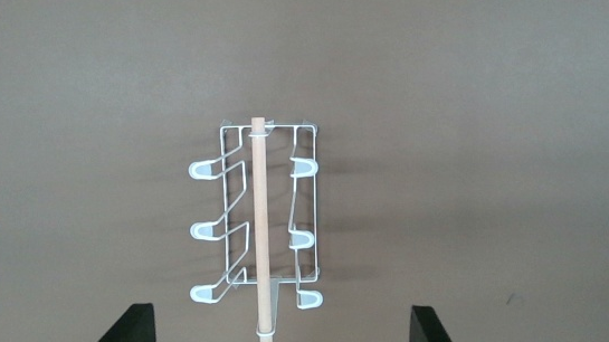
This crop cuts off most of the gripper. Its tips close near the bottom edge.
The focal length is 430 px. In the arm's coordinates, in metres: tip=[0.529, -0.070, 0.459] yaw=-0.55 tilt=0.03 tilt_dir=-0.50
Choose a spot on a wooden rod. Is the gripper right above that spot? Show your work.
Wooden rod: at (257, 123)
Where the gripper would land: (294, 184)
Error right in the image ~ -0.034 m
Error up in the image ~ 0.084 m
Image right, in the arm's axes = (cos(yaw), sin(yaw)) = (cos(-0.55), sin(-0.55)) = (0.853, -0.523)
Image up, in the arm's axes = (-sin(yaw), cos(yaw)) = (0.523, 0.853)
Move = error right * image right + error up * image up = -0.034 * (0.853, -0.523) + 0.084 * (0.523, 0.853) = (0.015, 0.089) m
Target = tip + move = (0.529, -0.070) + (0.015, 0.089) = (0.544, 0.019) m
Distance to move = sqrt(0.015**2 + 0.089**2) = 0.090 m
Lined up (within 0.02 m)? 0.090 >= 0.02, so no
